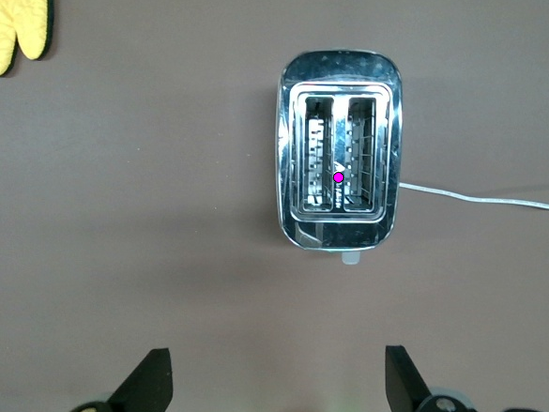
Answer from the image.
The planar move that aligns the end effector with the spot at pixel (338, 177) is 5.8 cm right and 7.9 cm up.
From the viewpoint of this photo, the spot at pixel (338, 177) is 45.0 cm away.
